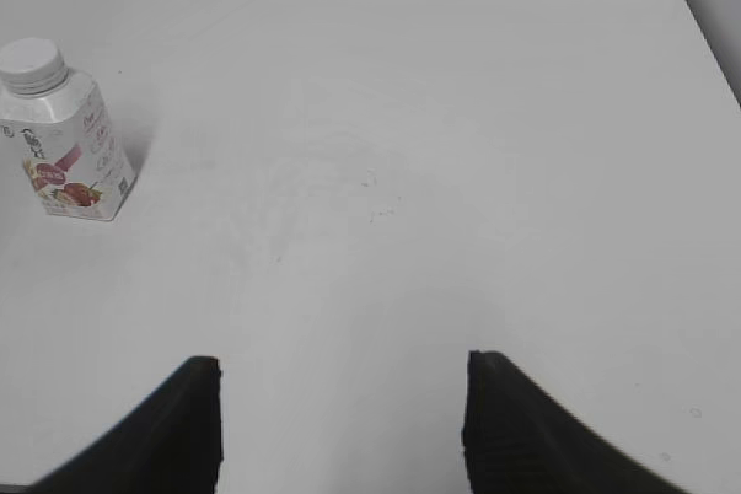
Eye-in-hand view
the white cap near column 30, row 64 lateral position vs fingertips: Left 18.7 cm.
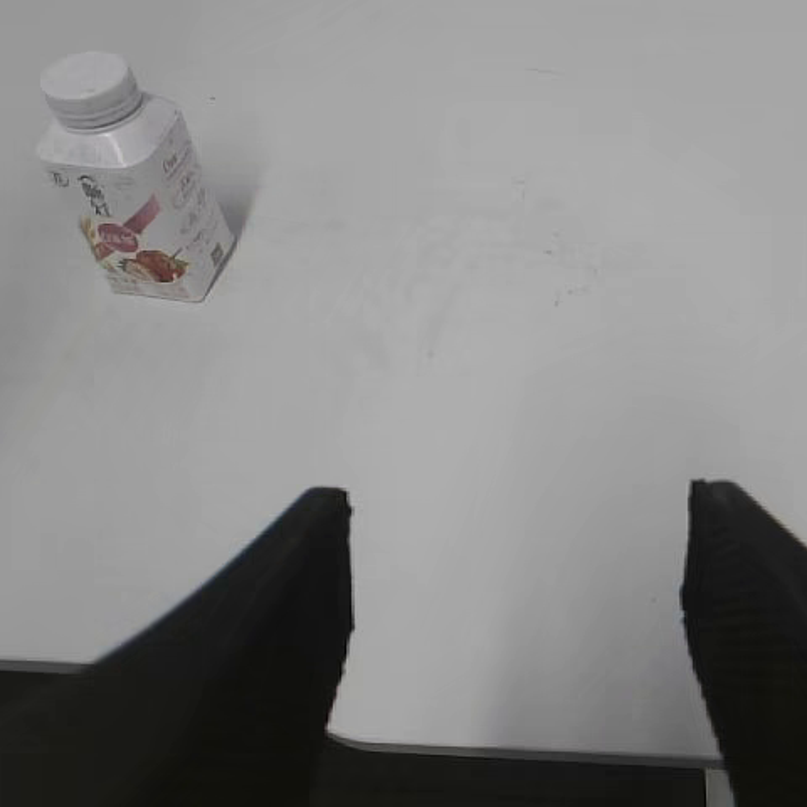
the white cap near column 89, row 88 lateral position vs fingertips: Left 18.7 cm.
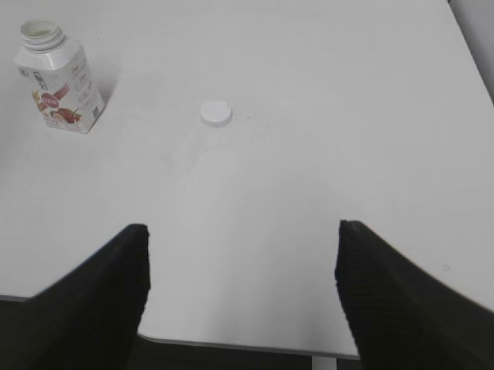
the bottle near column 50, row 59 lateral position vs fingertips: Left 18.9 cm.
